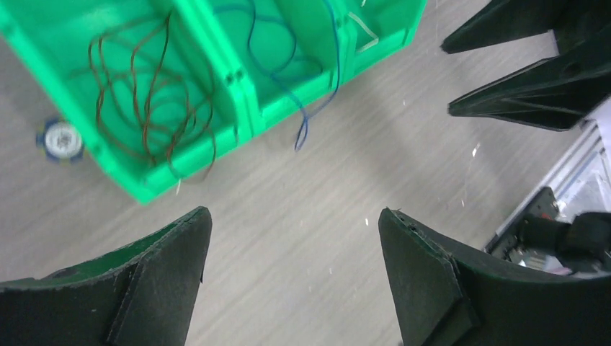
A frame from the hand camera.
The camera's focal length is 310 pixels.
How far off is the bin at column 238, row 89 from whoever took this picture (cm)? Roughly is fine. Estimated at 26 cm.
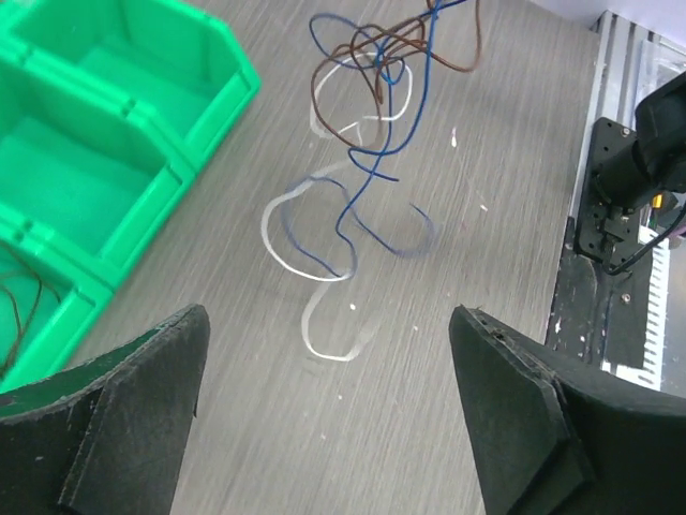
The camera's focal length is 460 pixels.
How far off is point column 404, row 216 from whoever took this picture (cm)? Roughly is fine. Estimated at 47 cm.
